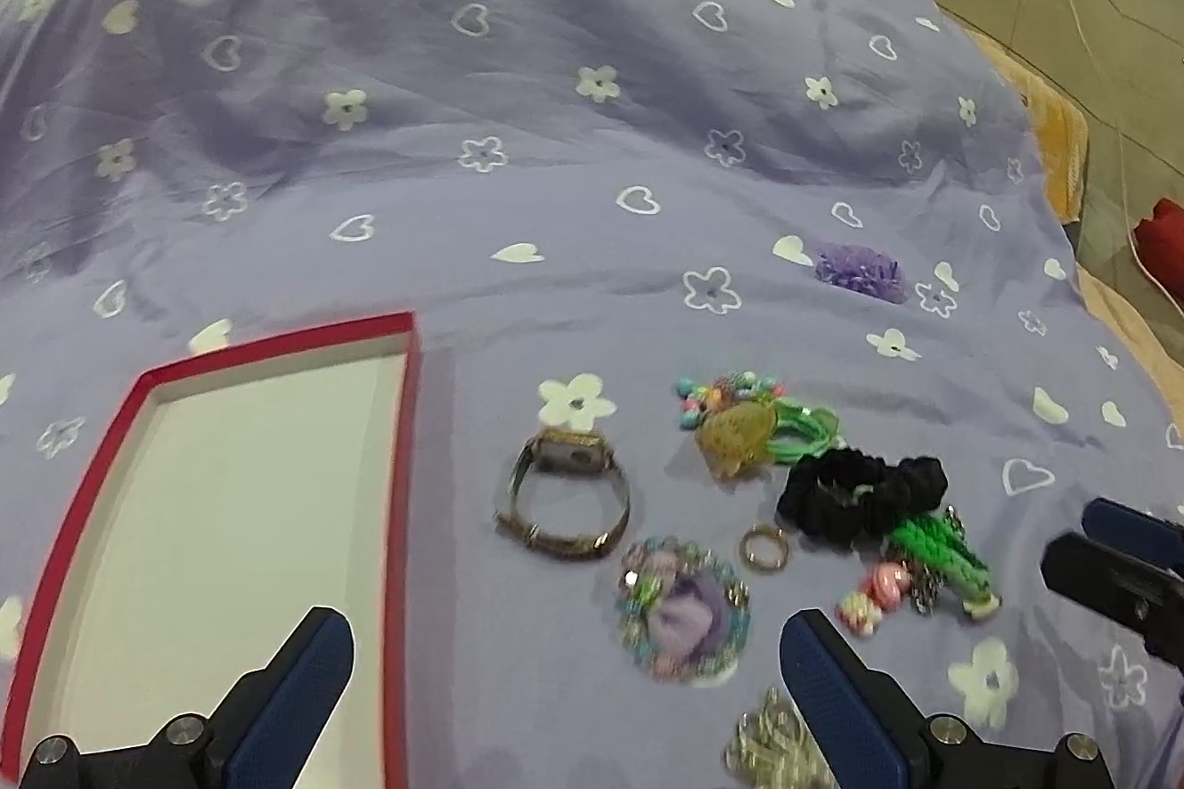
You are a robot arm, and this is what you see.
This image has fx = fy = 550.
1. In the camera image, is it false that the gold square-faced wristwatch isn't on the black scrunchie's left? Return JSON.
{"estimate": "yes"}
2. To grab the gold square-faced wristwatch from the side while staying clear of the black scrunchie, approach from its right or left side, camera's view? Return JSON.
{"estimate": "left"}
